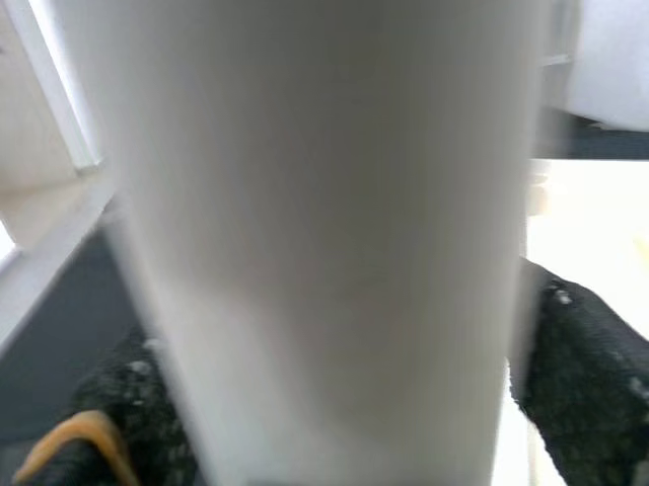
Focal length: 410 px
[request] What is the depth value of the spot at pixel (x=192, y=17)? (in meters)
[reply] around 0.041 meters
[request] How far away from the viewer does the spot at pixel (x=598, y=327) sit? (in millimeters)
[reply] around 61 millimeters
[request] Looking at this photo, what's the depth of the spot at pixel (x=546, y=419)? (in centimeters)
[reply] around 6.9 centimeters
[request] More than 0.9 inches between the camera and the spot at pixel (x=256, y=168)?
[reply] yes
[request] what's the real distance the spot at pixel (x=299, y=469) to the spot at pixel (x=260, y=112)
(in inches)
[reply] around 2.0 inches
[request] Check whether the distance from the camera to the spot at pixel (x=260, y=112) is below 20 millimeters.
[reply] no
